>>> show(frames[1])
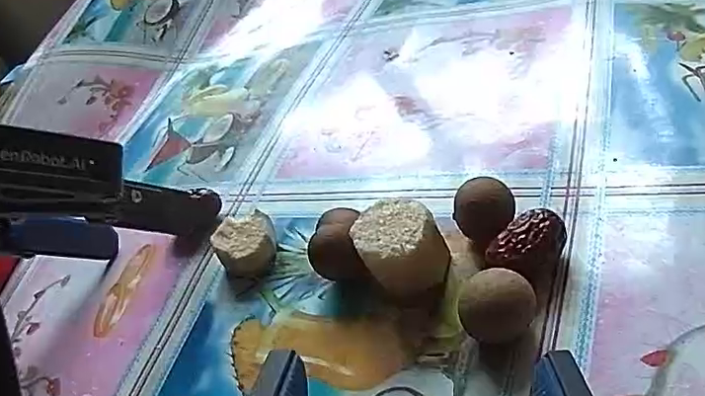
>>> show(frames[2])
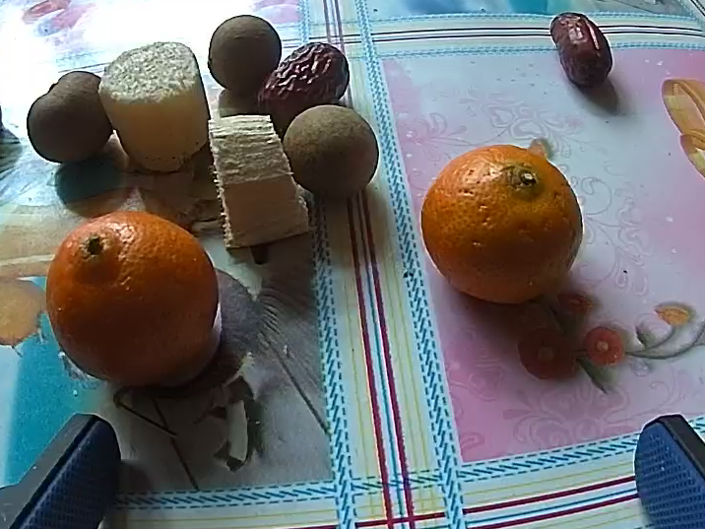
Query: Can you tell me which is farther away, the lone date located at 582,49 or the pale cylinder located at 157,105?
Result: The lone date
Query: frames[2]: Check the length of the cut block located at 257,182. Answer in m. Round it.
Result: 0.03 metres
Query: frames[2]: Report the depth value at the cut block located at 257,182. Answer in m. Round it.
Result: 0.12 metres
